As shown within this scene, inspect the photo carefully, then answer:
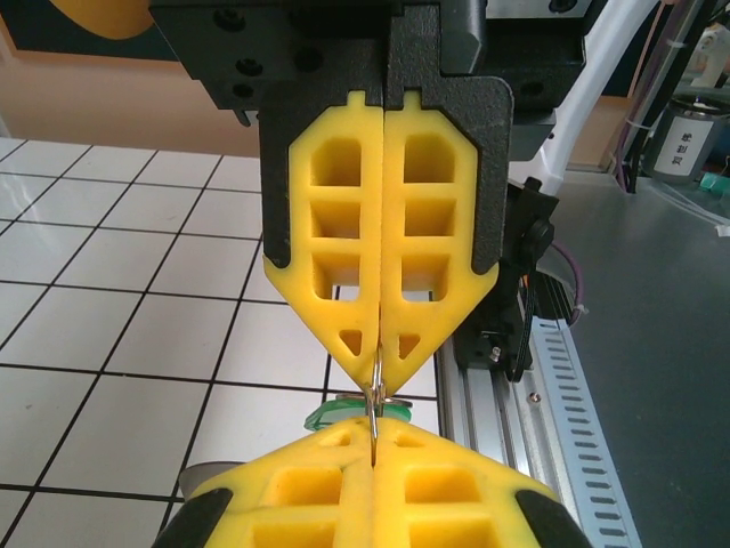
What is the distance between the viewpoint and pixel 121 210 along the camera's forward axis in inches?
22.37

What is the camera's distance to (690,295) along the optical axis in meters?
0.512

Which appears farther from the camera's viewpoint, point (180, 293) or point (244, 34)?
point (180, 293)

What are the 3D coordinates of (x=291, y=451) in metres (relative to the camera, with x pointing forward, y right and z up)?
(0.076, -0.012, -0.029)

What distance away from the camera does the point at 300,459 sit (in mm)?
73

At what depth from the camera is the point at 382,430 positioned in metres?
0.083

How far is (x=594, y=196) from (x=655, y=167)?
4.56 inches

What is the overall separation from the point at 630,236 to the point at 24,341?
69.7cm

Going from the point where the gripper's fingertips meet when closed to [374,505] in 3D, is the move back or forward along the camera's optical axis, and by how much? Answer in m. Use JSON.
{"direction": "back", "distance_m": 0.032}

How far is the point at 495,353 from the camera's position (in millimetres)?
421

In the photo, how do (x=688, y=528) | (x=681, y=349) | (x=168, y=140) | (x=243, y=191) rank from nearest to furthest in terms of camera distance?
(x=688, y=528) < (x=681, y=349) < (x=243, y=191) < (x=168, y=140)

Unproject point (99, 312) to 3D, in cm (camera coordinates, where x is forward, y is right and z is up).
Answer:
(44.5, -26.1, -3.5)

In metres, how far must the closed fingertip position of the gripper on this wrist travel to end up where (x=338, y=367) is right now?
0.325

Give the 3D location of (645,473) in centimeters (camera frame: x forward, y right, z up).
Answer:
(35.7, 22.5, -15.7)

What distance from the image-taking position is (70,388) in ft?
1.255

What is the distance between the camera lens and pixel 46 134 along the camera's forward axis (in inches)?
29.31

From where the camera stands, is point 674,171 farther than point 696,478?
Yes

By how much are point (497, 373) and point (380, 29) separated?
14.80 inches

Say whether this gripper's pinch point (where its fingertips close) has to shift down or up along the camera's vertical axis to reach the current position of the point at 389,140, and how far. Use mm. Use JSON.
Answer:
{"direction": "up", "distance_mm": 62}

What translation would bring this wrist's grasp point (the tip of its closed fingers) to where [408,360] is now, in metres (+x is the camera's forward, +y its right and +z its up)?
(0.005, 0.009, 0.016)

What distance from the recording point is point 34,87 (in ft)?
2.280

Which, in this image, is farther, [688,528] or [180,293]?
[180,293]

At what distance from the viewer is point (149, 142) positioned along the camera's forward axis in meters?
0.736

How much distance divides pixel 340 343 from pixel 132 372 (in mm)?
366

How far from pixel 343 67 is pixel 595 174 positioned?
718 millimetres

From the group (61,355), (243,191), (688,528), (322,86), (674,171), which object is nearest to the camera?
(322,86)

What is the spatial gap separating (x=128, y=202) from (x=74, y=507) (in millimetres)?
384
